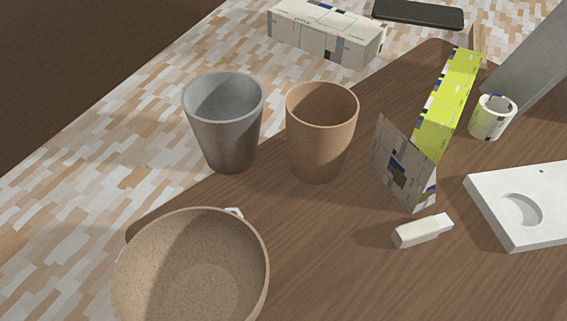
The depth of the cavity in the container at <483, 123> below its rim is 36 millimeters.
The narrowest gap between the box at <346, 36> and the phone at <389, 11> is 80 millimeters.
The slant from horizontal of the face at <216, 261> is 37 degrees.
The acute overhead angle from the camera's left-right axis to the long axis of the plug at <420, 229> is 20 degrees.
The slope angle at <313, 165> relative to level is 85 degrees.
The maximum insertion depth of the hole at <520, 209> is 7 millimeters.
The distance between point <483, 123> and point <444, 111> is 72 millimeters.
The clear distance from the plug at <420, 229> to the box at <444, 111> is 69 millimeters.
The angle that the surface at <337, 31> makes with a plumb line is 89 degrees.
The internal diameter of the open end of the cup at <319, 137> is 62 millimeters.
